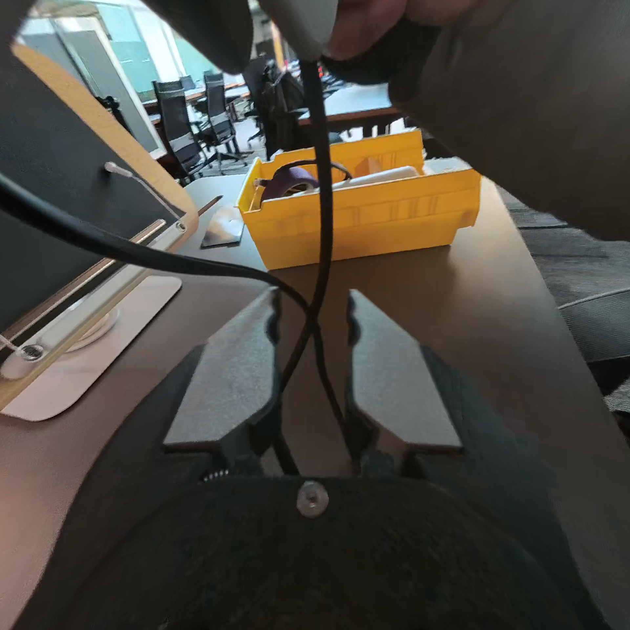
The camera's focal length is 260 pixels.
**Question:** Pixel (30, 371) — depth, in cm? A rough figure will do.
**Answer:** 19cm

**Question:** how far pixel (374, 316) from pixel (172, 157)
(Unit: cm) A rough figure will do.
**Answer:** 293cm

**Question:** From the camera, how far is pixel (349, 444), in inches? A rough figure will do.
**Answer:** 7in

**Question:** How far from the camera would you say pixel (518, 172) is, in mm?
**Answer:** 179mm

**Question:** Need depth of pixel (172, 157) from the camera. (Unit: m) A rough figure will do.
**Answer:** 2.34m

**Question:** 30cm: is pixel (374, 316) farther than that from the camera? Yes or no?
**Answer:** no

